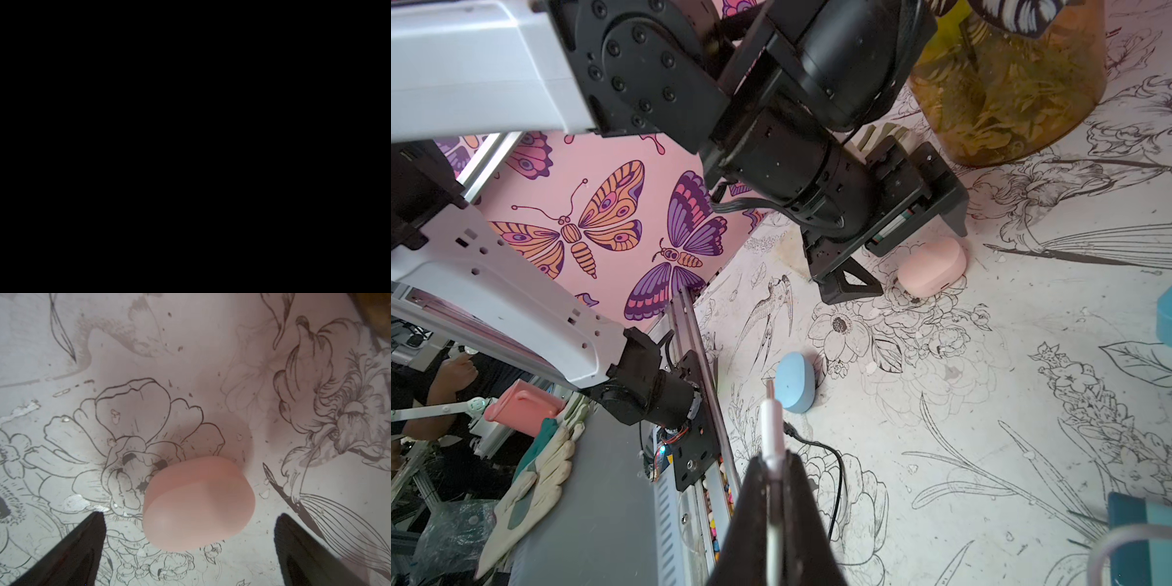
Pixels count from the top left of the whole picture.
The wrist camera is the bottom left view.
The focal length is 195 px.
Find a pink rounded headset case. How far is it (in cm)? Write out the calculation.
Position in the image: (197, 502)
Endpoints: (142, 519), (251, 487)
Apparent size = sqrt((251 - 142)^2 + (519 - 487)^2) = 114 px
Real size: about 5.6 cm
Depth = focal length * real size / apparent size = 195 * 5.6 / 114 = 9.6 cm
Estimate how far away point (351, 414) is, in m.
0.127
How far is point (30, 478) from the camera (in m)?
0.104
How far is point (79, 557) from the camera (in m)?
0.072
